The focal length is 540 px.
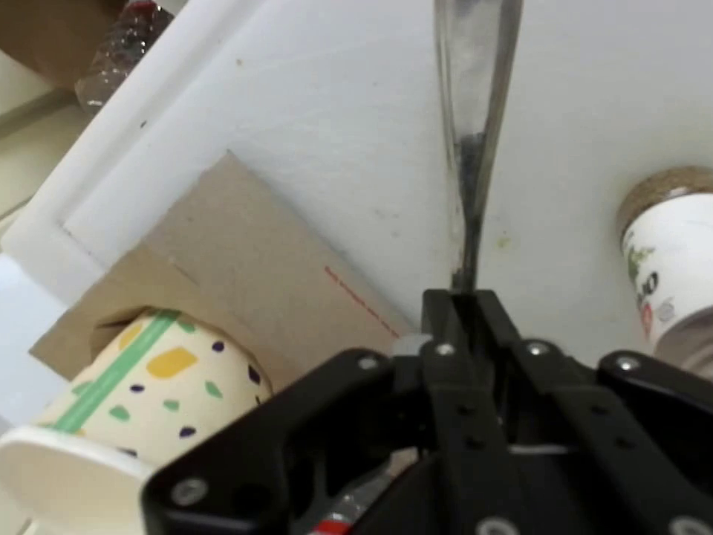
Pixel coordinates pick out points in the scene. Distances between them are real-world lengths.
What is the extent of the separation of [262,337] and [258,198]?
6.3 centimetres

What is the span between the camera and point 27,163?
489mm

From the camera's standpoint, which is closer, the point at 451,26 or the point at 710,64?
the point at 451,26

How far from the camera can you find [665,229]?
0.186 metres

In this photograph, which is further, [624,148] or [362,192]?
[362,192]

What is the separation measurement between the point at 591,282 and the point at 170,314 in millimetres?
180

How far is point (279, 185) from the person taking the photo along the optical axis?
25.2 centimetres

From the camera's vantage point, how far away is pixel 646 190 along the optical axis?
0.680ft

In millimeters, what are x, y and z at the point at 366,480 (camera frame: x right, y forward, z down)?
(2, 119, 47)

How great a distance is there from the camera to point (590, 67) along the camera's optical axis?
0.636ft

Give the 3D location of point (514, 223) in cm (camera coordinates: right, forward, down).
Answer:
(6.8, 23.5, -1.9)

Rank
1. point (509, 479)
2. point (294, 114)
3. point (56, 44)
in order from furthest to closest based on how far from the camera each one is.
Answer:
point (56, 44), point (294, 114), point (509, 479)

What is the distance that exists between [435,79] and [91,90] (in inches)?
12.33

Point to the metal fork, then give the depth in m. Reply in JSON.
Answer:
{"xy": [477, 82], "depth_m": 0.151}

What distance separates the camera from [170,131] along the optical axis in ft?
0.824

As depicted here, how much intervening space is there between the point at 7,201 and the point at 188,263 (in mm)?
349

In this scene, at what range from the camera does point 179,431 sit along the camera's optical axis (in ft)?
0.568

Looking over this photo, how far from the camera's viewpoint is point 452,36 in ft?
0.482
